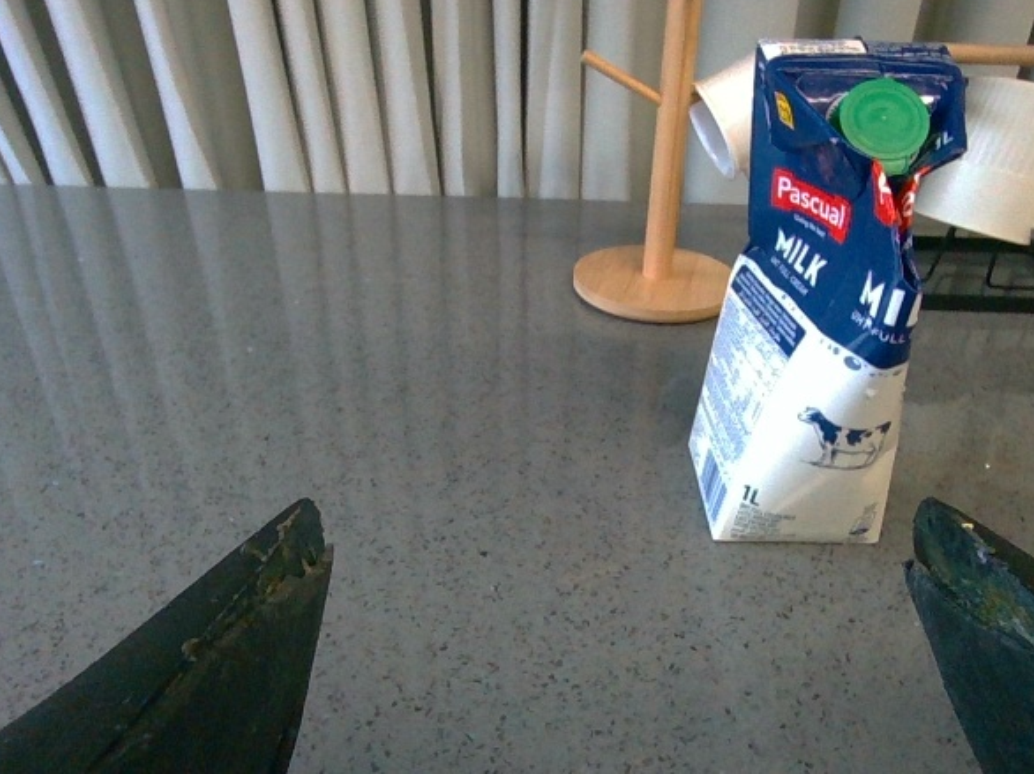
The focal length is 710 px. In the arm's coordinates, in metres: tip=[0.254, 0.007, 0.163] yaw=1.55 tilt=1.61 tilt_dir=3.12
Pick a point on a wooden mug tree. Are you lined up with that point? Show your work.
Wooden mug tree: at (655, 281)
Going straight down, the gripper lands: below the picture
Error right in the picture ≈ 0.079 m
Error up in the picture ≈ 0.414 m
Picture right, in the arm's axes = (cos(yaw), sin(yaw)) = (cos(1.55), sin(1.55)) = (0.021, 1.000)
Picture up, in the arm's axes = (-sin(yaw), cos(yaw)) = (-1.000, 0.021)
Move = error right × picture right + error up × picture up = 0.079 × (0.021, 1.000) + 0.414 × (-1.000, 0.021) = (-0.412, 0.088) m
New position = tip + move = (0.254, 0.007) + (-0.412, 0.088) = (-0.158, 0.095) m
Distance to move = √((-0.412)² + 0.088²) = 0.421 m
Lined up (within 0.02 m)? 0.421 ≥ 0.02, so no
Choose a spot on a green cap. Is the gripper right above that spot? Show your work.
Green cap: at (883, 117)
Going straight down, the gripper lands: below the picture
Error right in the picture ≈ 0.103 m
Error up in the picture ≈ 0.162 m
Picture right, in the arm's axes = (cos(yaw), sin(yaw)) = (cos(1.55), sin(1.55)) = (0.021, 1.000)
Picture up, in the arm's axes = (-sin(yaw), cos(yaw)) = (-1.000, 0.021)
Move = error right × picture right + error up × picture up = 0.103 × (0.021, 1.000) + 0.162 × (-1.000, 0.021) = (-0.160, 0.106) m
New position = tip + move = (0.254, 0.007) + (-0.160, 0.106) = (0.094, 0.113) m
Distance to move = √((-0.160)² + 0.106²) = 0.192 m
Lined up (within 0.02 m)? 0.192 ≥ 0.02, so no
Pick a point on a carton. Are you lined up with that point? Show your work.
Carton: at (796, 429)
Going straight down, the gripper lands: below the picture
Error right in the picture ≈ 0.089 m
Error up in the picture ≈ 0.142 m
Picture right, in the arm's axes = (cos(yaw), sin(yaw)) = (cos(1.55), sin(1.55)) = (0.021, 1.000)
Picture up, in the arm's axes = (-sin(yaw), cos(yaw)) = (-1.000, 0.021)
Move = error right × picture right + error up × picture up = 0.089 × (0.021, 1.000) + 0.142 × (-1.000, 0.021) = (-0.140, 0.092) m
New position = tip + move = (0.254, 0.007) + (-0.140, 0.092) = (0.114, 0.099) m
Distance to move = √((-0.140)² + 0.092²) = 0.168 m
Lined up (within 0.02 m)? 0.168 ≥ 0.02, so no
